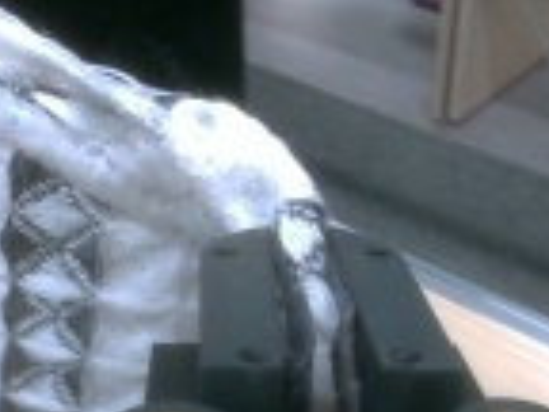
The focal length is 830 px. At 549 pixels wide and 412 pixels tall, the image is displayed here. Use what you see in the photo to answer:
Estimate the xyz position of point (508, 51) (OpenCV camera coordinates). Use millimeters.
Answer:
(508, -335, 1864)

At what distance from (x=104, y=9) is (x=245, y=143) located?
1445mm

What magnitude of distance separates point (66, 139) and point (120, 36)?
58.20 inches

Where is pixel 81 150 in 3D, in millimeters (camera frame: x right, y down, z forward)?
(-27, -8, 115)

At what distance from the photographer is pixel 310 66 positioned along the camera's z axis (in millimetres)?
2069

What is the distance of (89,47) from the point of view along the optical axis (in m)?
1.51

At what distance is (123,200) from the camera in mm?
115

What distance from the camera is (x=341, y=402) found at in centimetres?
8.8

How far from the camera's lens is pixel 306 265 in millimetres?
103

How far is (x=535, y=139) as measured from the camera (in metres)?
1.77

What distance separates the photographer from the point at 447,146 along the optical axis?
5.775ft

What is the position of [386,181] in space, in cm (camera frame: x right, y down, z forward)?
(22.2, -4.8, 168.8)

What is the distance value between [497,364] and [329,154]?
1308 millimetres

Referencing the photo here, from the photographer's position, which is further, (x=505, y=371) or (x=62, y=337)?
(x=505, y=371)

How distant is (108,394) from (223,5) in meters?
1.34

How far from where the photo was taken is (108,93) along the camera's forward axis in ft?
0.41

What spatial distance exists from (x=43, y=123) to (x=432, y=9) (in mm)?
2272

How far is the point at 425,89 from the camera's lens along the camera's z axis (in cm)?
194.7

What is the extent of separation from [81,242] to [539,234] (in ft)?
4.93
